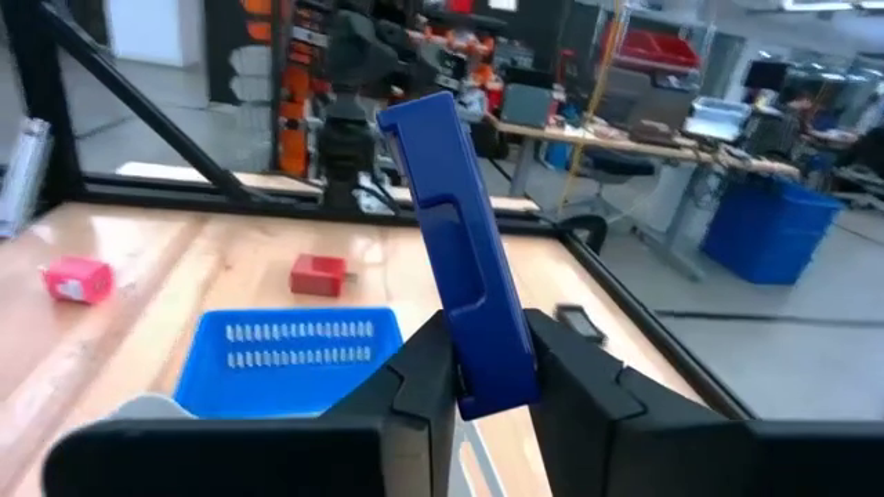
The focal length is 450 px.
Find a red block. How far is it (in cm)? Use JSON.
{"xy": [318, 271], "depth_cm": 47.7}
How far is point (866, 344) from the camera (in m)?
2.33
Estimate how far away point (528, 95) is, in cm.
215.7
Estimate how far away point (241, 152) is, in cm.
287.1
